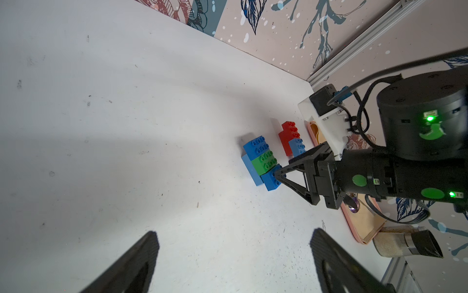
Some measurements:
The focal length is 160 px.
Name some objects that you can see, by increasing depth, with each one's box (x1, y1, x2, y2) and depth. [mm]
green toy block: [251, 151, 277, 176], 314 mm
blue toy block: [243, 136, 269, 161], 324 mm
blue toy block: [242, 154, 263, 186], 328 mm
red toy block: [278, 121, 300, 157], 431 mm
pink tray: [341, 194, 386, 245], 511 mm

